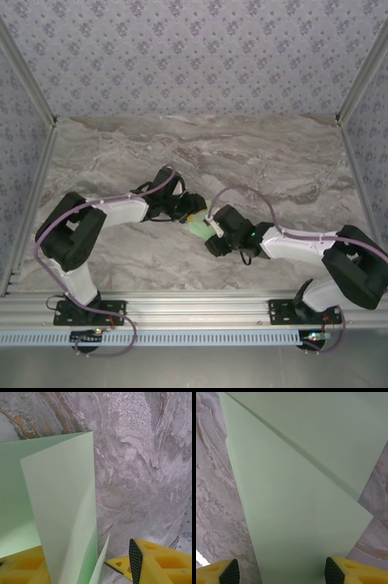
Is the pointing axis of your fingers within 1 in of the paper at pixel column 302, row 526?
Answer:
yes
